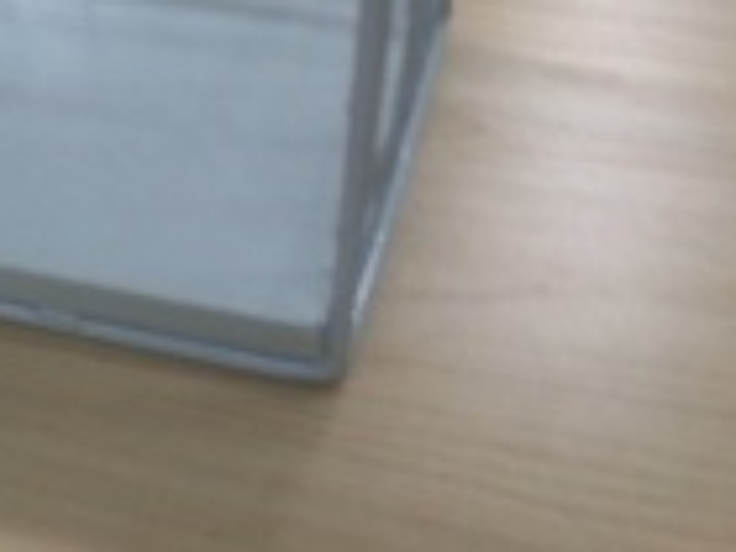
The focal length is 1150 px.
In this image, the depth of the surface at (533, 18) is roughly 35.9 centimetres.
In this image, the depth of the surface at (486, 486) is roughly 21.7 centimetres.
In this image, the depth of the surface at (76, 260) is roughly 23.3 centimetres.
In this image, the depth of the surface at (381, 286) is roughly 25.9 centimetres.
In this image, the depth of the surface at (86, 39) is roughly 30.1 centimetres.
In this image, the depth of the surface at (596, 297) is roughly 26.2 centimetres.
